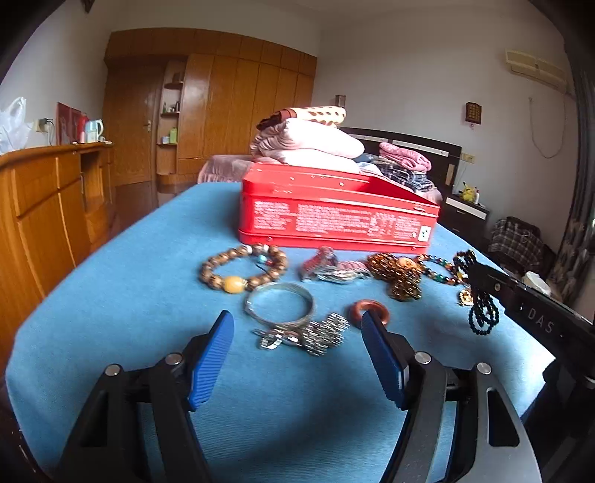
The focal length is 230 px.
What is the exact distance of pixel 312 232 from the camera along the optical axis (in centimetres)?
24.2

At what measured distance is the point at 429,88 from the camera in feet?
6.26

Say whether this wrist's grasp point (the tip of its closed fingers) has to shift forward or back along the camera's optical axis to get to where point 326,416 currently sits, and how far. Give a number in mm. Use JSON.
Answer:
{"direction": "back", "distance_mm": 43}

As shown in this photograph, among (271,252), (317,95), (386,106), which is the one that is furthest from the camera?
(317,95)

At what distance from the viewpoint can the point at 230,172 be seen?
65.03 inches

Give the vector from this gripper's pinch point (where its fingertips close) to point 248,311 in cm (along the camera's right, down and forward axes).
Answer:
(-3.3, 0.4, 1.7)

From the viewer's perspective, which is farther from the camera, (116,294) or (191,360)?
(116,294)

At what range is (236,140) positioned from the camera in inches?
125.39

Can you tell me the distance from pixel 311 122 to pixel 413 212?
1201mm

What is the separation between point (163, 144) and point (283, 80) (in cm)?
222.2

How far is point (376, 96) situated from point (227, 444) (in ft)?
11.69

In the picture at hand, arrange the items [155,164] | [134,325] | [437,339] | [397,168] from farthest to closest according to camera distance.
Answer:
[155,164]
[397,168]
[437,339]
[134,325]

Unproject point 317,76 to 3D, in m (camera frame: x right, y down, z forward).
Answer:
(0.361, -3.228, 3.248)

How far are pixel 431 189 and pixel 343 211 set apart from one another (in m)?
2.21

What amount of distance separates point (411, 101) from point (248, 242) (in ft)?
10.19

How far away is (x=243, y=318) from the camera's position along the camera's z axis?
143mm

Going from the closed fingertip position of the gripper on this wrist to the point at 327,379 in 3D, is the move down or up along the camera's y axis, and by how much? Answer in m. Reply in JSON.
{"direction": "down", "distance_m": 0.032}

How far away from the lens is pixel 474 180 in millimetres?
1848

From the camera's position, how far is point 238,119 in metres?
3.03

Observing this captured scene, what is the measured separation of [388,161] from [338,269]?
6.461 ft

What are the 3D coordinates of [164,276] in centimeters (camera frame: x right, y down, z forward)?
(-11.1, 1.9, 16.8)

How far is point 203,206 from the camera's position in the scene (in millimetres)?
343

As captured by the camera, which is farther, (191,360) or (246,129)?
(246,129)

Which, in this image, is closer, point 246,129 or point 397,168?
point 397,168

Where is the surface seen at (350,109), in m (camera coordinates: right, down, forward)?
(0.813, -2.222, 2.945)

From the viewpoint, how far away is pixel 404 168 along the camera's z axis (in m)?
1.70

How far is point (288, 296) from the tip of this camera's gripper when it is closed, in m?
0.04
